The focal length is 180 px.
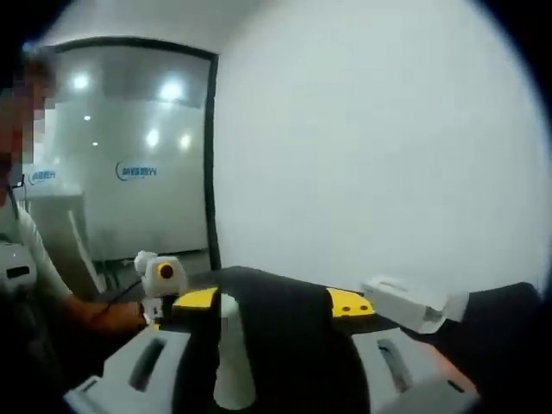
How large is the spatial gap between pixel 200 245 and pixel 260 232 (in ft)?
1.508

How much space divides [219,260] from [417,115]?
1.123 meters

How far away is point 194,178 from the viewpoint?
98.1 cm

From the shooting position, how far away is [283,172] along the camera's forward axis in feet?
2.087

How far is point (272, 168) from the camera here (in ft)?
2.209

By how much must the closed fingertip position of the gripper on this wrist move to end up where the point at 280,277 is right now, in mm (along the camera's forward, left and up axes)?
(524, -12, -212)

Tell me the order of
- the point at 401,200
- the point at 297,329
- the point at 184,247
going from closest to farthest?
1. the point at 297,329
2. the point at 401,200
3. the point at 184,247

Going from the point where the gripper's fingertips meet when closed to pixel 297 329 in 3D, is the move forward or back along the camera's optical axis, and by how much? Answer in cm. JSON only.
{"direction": "forward", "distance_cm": 18.3}

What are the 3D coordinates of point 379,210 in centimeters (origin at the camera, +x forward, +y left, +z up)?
(40.9, -26.4, -0.9)

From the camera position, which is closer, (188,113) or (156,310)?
(156,310)

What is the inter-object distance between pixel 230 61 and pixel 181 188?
897mm

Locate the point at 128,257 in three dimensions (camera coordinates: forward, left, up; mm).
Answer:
(686, 752, -262)

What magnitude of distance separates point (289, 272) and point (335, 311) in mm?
590

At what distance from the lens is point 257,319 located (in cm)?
36.4

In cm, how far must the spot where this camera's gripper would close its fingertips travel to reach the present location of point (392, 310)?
29.7

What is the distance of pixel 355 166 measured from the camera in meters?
0.448

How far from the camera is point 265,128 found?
693 mm

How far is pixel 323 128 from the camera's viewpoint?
51.1cm

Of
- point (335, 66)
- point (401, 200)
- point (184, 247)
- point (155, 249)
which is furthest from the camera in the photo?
point (184, 247)

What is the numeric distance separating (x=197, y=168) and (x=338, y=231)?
2.826 feet

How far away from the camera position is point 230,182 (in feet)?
2.902

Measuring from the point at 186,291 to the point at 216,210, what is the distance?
795 mm

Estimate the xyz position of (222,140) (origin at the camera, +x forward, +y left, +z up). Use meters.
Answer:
(0.941, 0.287, 0.369)

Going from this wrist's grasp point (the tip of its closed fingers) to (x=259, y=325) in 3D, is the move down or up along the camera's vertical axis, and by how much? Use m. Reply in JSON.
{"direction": "down", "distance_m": 0.206}

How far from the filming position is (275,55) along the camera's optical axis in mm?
630

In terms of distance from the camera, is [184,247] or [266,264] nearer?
[266,264]

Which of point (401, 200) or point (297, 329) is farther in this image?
point (401, 200)
